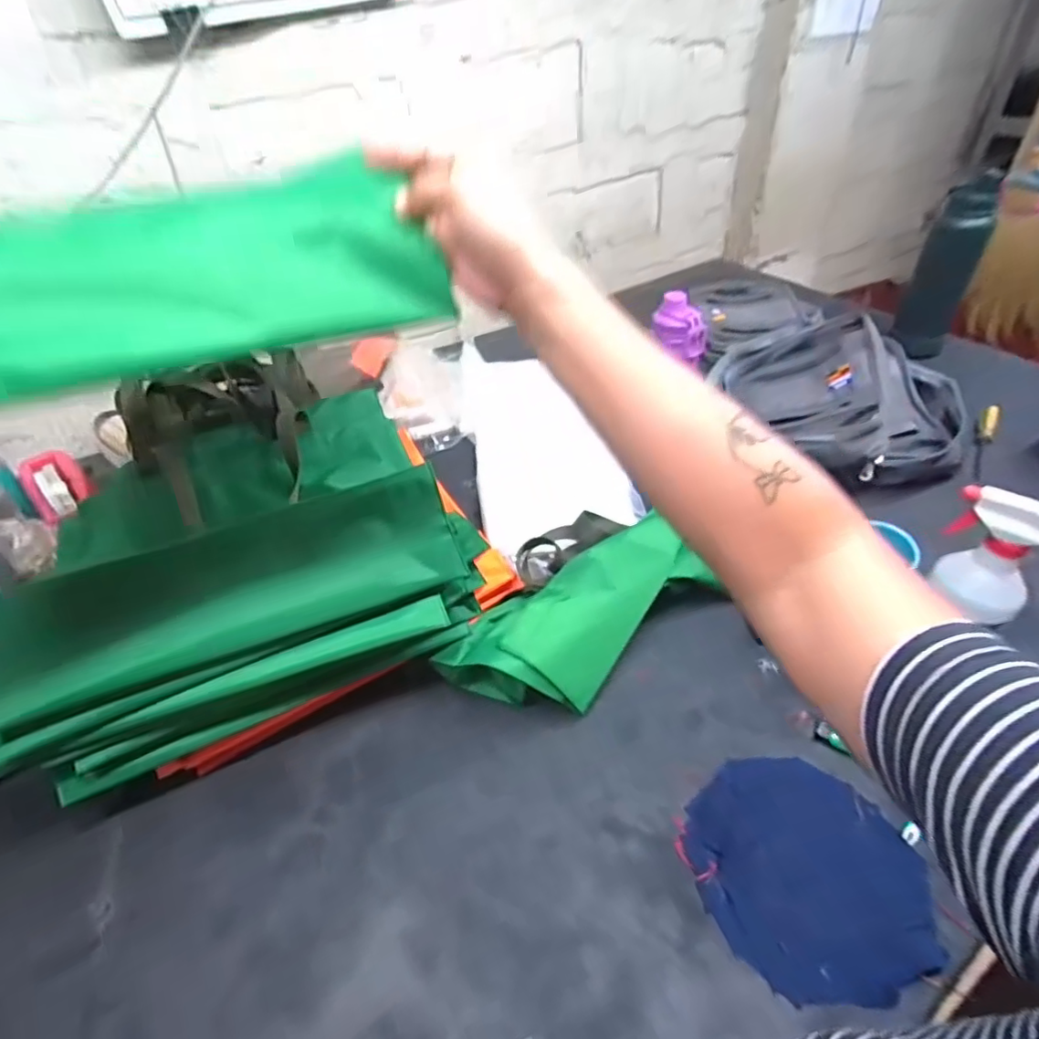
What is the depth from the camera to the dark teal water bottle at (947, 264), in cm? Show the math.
Edges: (988, 171), (908, 357)
Physical size across the view: about 37.1 cm
Size in pixels = sqrt((988 - 908)^2 + (357 - 171)^2) = 202 px
Focal length: about 560 px
Depth = focal length * physical size / size in pixels = 560 * 37.1 / 202 = 102.9 cm
